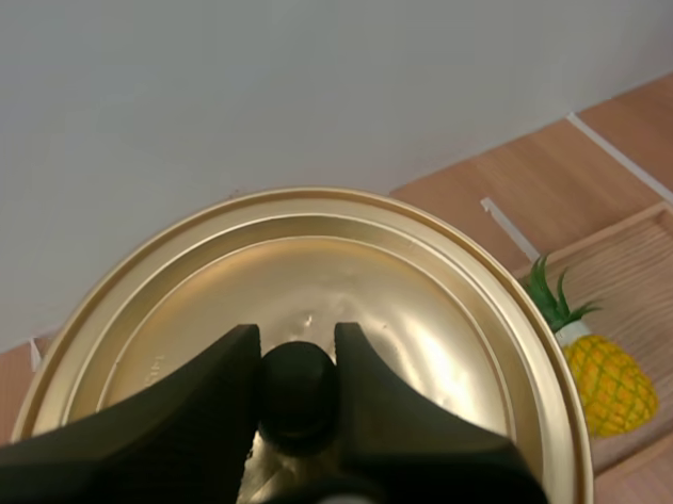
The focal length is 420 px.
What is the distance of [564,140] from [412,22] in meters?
0.27

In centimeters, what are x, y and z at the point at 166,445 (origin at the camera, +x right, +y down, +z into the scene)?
(-2.8, 3.2, 6.9)

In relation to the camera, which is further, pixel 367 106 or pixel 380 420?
pixel 367 106

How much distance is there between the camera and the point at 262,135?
0.32 meters

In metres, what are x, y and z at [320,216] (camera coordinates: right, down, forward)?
(-0.007, -0.015, 0.176)

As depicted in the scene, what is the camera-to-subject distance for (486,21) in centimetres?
32.9

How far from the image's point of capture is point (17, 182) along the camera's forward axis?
26.9cm

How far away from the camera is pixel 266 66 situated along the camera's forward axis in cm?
27.9

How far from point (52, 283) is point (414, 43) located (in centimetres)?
35.3

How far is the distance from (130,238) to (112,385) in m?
0.22

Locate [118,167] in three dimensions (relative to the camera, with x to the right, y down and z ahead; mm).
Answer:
(-152, -59, 292)

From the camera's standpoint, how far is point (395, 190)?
44.9 cm

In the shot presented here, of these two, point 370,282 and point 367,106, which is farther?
point 367,106

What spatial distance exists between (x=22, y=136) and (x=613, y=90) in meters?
0.58

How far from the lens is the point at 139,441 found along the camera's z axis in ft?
0.20

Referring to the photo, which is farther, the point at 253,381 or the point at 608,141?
the point at 608,141

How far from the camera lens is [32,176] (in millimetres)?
270

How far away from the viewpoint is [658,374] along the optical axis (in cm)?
31.2

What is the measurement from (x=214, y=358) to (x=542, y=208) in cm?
40.4

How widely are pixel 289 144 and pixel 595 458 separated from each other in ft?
1.07

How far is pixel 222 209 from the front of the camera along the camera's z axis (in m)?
0.18

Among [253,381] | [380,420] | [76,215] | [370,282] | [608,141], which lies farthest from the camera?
[608,141]

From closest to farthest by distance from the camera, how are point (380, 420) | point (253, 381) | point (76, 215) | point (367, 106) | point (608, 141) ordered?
point (380, 420), point (253, 381), point (76, 215), point (367, 106), point (608, 141)
